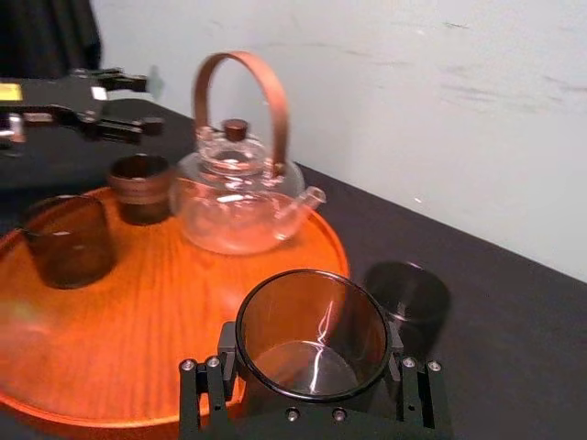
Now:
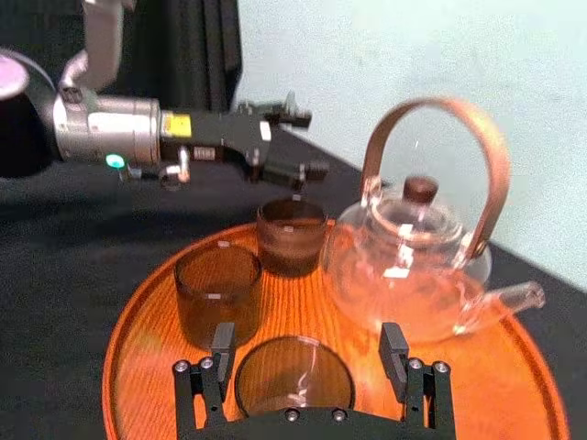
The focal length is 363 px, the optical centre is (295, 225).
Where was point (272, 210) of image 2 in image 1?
[121, 166]
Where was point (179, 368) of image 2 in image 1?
on the gripper
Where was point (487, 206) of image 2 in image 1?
[275, 131]
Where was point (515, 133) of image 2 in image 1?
[333, 84]
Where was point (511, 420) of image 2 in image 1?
hidden
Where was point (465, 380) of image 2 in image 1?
hidden
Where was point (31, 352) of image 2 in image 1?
out of view
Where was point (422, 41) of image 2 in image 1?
[254, 9]
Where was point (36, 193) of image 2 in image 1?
out of view
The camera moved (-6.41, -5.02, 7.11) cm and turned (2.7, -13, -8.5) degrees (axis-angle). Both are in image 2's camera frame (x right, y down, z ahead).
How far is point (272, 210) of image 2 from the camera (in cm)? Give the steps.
Match in image 1: (121, 166)
Lens distortion: small
Corrected for the turn = (121, 166) rotated by (-2.7, 13, 8.5) degrees = (223, 170)
Disparity in x = 223 - 272 = -49 px
Pixels from centre = 223 - 295 = -72 px
Depth = (focal length * move right - pixels from centre * move ahead) / disparity = (363 * (-6.41) - (-72) * 7.11) / (-49) = (-2326.83 - (-511.92)) / (-49) = -1814.91 / (-49) = 37.0 cm
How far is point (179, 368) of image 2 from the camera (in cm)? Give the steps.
Match in image 1: it moves with the camera, so can't triangulate
Estimated depth ≈ 15.0 cm
